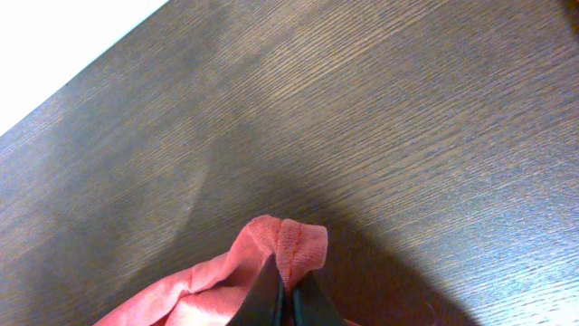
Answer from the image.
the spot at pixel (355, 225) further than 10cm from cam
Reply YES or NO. YES
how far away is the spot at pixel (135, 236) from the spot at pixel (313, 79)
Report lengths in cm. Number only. 21.9
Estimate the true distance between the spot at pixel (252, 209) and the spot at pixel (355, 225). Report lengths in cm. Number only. 8.3
